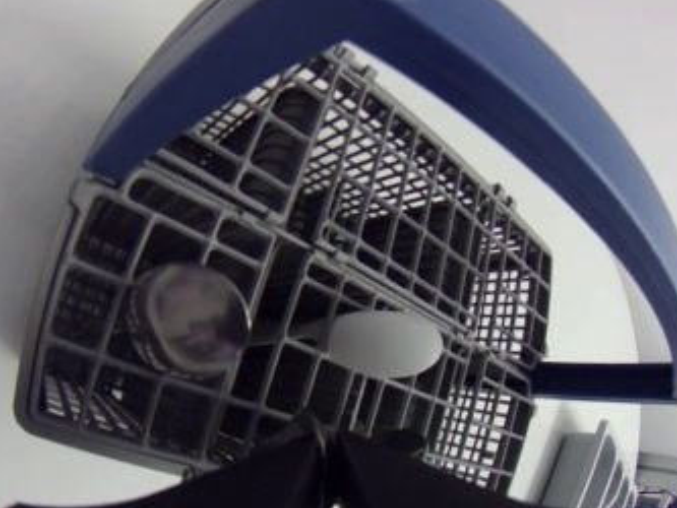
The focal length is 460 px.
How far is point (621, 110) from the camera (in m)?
0.424
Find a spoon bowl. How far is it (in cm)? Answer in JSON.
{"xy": [381, 342], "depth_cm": 13.0}
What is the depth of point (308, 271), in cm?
14.1
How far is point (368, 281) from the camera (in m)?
0.152
